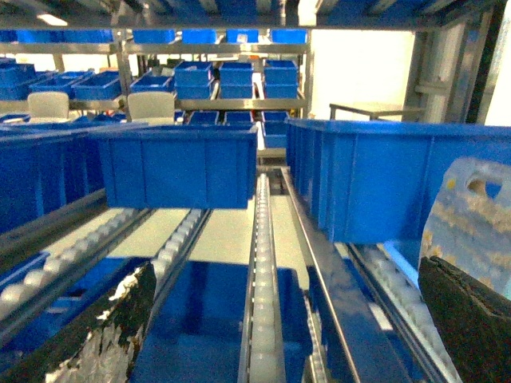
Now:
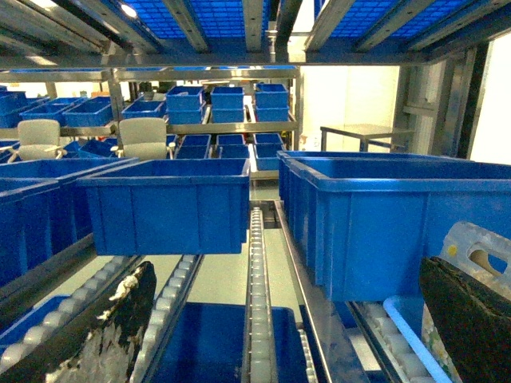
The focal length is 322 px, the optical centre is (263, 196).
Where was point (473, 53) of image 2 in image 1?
[489, 16]
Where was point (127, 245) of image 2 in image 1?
[137, 198]
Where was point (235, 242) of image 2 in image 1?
[241, 198]
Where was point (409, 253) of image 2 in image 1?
[410, 197]
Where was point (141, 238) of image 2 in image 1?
[150, 191]
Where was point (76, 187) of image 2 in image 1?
[88, 140]
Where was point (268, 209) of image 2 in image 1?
[275, 176]
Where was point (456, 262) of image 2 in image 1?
[453, 192]
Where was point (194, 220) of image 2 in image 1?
[202, 175]
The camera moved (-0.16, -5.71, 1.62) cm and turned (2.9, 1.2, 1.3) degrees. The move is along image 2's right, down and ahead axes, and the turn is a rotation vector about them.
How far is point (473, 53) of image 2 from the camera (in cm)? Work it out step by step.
Match in image 1: (489, 16)
Lens distortion: small
With the camera's turn undone = (489, 16) rotated by (-2.9, -1.2, -1.3) degrees = (470, 34)
Parallax in y = 34 - 53 = -19 px
Pixels from centre = 34 - 196 = -162 px
Depth = (focal length * move down - pixels from centre * move ahead) / parallax = (322 * (-5.71) - (-162) * 1.62) / (-19) = (-1838.62 - (-262.44)) / (-19) = -1576.18 / (-19) = 83.0 cm
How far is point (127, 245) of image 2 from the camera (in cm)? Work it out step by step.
Match in image 1: (137, 198)
Lens distortion: small
With the camera's turn undone = (137, 198) rotated by (-2.9, -1.2, -1.3) degrees = (129, 217)
Parallax in y = 217 - 245 = -28 px
Pixels from centre = 217 - 196 = 21 px
Depth = (focal length * move down - pixels from centre * move ahead) / parallax = (322 * (-5.71) - 21 * 1.62) / (-28) = (-1838.62 - 34.02) / (-28) = -1872.64 / (-28) = 66.9 cm
